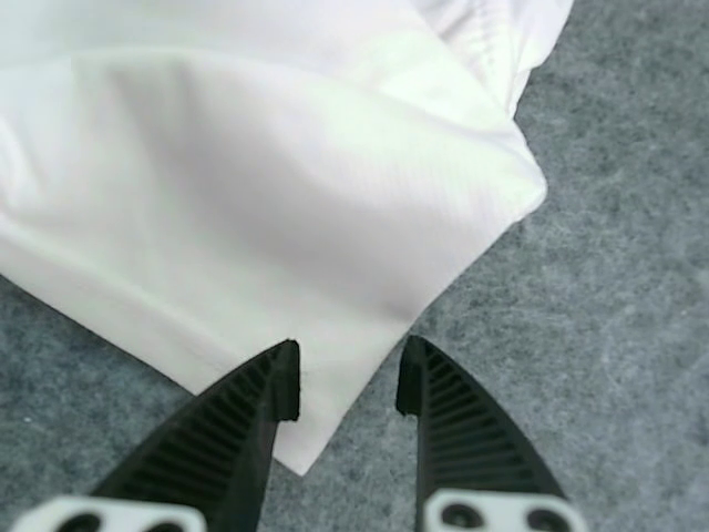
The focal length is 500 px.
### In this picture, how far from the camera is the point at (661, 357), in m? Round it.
0.14 metres.

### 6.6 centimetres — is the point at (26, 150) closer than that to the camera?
No.

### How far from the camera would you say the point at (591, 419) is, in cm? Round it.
13 centimetres.

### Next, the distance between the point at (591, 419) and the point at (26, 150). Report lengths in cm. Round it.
16 centimetres.

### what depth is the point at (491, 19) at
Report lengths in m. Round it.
0.13 metres.

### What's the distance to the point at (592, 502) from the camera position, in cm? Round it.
13 centimetres.

